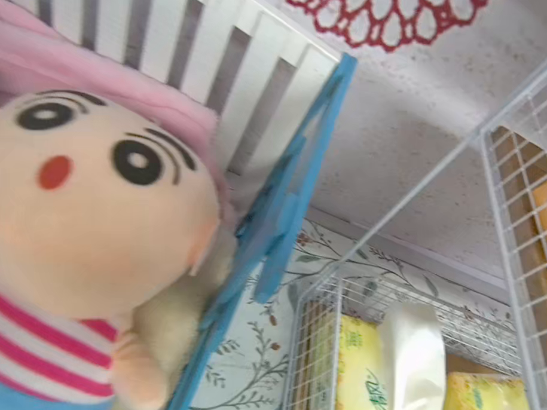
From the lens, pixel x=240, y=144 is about 33 cm away.
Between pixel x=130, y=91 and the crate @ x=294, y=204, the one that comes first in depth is the crate @ x=294, y=204.
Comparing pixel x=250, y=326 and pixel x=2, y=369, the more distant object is pixel x=250, y=326.
